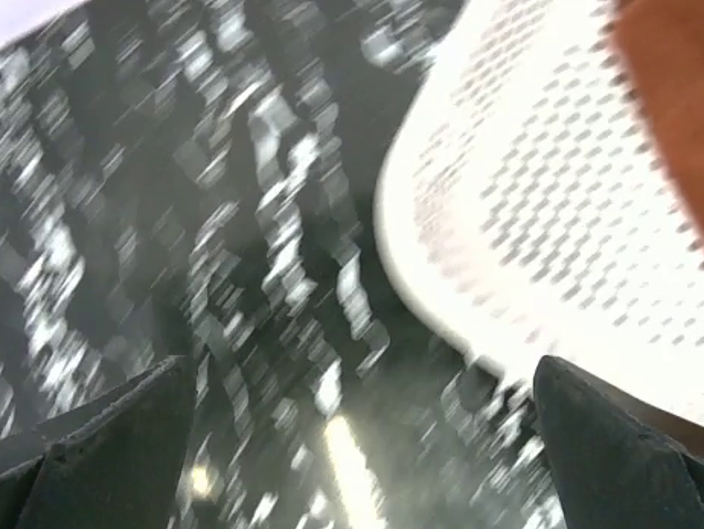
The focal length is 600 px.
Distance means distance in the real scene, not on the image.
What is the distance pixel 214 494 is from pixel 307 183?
23.3cm

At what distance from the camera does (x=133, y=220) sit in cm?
46.1

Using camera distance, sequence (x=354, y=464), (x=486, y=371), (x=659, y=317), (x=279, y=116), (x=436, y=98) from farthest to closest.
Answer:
(x=279, y=116), (x=354, y=464), (x=486, y=371), (x=659, y=317), (x=436, y=98)

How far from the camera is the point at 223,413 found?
0.428 meters

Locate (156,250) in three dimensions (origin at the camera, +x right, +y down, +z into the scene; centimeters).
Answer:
(-14.7, -1.0, 45.3)

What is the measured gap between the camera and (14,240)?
49.7 cm

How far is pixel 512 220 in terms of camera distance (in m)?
0.364

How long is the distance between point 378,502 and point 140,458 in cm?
30.5

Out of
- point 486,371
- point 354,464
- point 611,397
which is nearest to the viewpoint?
point 611,397

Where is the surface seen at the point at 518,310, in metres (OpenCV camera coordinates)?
(0.098, 0.027, 0.346)

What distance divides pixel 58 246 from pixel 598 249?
40.3 centimetres

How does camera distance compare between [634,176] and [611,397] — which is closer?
[611,397]

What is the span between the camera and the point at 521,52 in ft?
1.138

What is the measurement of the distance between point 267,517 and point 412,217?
244 mm

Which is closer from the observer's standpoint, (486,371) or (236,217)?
(486,371)

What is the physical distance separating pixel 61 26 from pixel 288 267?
0.280 m

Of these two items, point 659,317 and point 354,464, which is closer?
point 659,317

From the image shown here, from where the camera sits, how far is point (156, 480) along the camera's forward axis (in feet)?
0.401

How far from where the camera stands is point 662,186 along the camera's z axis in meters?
0.340

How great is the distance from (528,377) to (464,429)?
8.8cm

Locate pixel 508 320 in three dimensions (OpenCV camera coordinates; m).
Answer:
(0.087, 0.031, 0.327)

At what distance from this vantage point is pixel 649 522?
0.087 metres

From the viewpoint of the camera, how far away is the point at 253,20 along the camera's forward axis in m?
0.437
